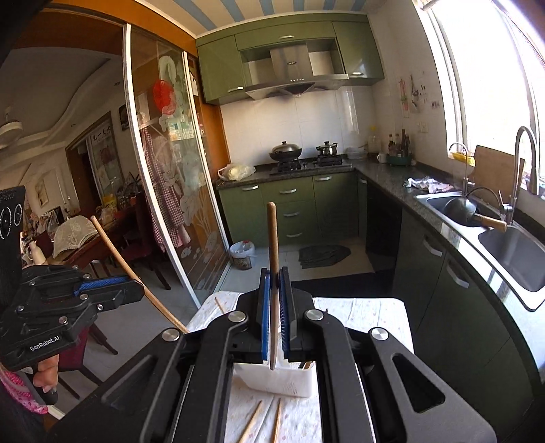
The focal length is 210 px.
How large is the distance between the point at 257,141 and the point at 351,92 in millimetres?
1205

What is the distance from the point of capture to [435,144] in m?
1.094

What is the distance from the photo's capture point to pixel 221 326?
74 mm

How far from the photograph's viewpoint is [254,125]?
6.936ft

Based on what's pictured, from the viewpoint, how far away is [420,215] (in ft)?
2.290

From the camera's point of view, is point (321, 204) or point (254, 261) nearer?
point (321, 204)

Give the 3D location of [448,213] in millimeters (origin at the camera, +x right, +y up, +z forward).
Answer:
(785, 53, 678)

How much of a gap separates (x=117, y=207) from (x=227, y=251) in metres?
1.404

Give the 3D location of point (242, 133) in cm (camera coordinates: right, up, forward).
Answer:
(-31.5, 101.7, 216.3)

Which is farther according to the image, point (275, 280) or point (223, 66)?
point (223, 66)

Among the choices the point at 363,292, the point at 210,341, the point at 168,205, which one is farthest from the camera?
the point at 363,292

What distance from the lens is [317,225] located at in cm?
194.9

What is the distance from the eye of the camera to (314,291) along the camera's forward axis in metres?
1.536

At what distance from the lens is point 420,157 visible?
1346mm

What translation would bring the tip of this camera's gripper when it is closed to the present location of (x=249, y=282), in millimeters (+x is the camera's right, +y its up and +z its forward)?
(-189, -462, 1644)

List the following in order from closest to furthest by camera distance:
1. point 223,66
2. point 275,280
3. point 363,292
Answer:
point 275,280, point 363,292, point 223,66

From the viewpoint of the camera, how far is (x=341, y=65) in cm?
145.8

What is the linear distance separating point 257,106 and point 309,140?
681 mm

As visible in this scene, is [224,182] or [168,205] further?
[224,182]

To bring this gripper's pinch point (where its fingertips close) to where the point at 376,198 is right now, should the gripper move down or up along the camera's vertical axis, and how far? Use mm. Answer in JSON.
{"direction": "up", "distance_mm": 211}

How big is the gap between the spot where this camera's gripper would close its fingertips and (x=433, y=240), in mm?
773

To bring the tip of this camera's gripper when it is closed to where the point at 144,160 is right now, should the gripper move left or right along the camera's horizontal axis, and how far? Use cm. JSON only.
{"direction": "left", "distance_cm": 68.4}

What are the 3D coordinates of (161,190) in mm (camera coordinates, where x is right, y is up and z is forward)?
(-666, 213, 1153)

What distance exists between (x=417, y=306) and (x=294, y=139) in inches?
76.79

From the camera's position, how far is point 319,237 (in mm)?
2013

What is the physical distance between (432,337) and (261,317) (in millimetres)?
906

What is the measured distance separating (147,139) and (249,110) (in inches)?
53.71
